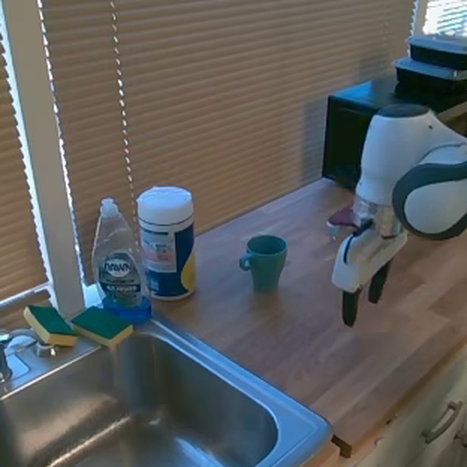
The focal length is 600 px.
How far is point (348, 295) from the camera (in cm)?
93.9
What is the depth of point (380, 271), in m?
1.000
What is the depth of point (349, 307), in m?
0.952
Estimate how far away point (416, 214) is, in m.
0.741
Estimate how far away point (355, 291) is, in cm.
92.2
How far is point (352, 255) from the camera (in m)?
0.859
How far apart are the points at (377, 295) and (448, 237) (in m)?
0.291
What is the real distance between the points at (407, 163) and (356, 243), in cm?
12.9
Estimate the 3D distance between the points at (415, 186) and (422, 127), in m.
0.110
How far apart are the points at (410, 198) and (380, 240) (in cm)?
16.3
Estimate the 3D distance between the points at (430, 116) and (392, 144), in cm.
6.1
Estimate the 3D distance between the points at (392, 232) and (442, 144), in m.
0.144
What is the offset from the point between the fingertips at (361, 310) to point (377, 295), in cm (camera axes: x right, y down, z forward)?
3.2, -2.4, 1.5
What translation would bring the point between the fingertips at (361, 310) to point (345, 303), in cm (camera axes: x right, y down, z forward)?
-3.9, -1.6, -5.5
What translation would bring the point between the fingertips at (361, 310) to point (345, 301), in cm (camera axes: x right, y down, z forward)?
-4.0, -1.9, -5.7
